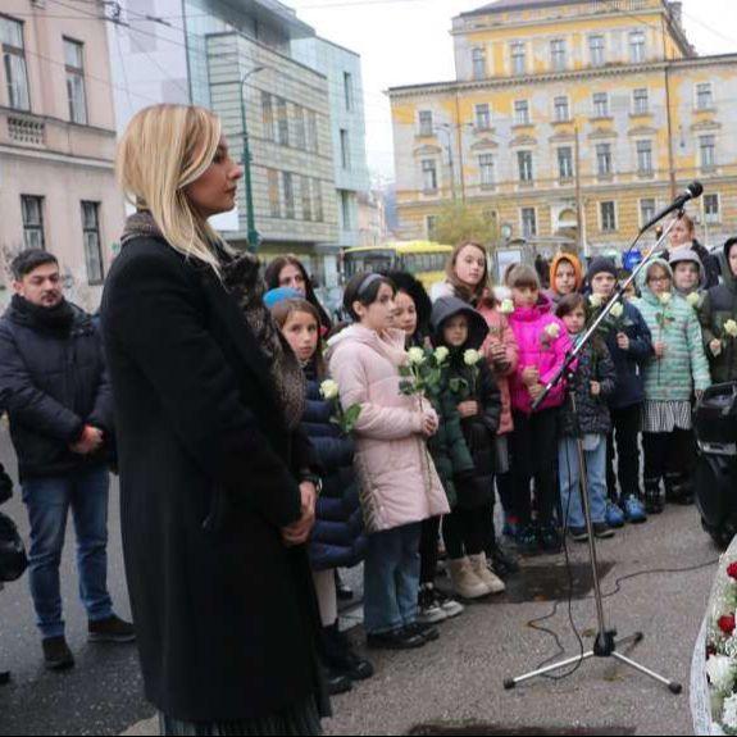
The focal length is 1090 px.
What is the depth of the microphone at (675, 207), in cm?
441.8
